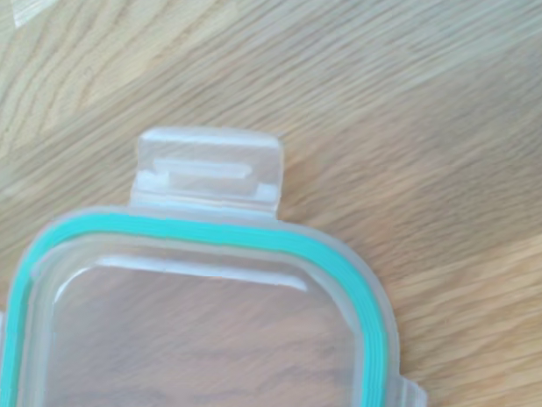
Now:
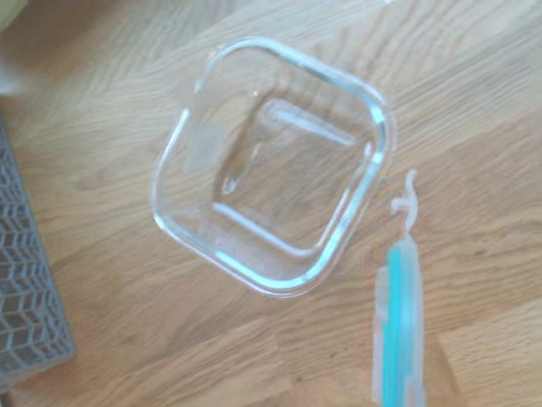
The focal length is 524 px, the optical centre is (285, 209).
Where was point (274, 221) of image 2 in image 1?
out of view
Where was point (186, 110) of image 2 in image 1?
out of view
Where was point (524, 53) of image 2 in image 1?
[160, 113]
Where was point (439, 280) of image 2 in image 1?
out of view
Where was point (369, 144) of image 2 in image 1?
out of view
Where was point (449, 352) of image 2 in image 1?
out of view
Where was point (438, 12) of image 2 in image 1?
[69, 44]
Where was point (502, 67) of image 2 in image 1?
[133, 133]
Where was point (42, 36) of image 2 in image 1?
out of view
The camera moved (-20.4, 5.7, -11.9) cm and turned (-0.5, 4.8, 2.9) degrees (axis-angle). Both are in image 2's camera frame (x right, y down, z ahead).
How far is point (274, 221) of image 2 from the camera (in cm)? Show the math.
Match in image 1: out of view, so can't triangulate
Depth ≈ 35.8 cm
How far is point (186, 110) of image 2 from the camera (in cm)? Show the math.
Match in image 1: out of view, so can't triangulate
Depth ≈ 38.4 cm
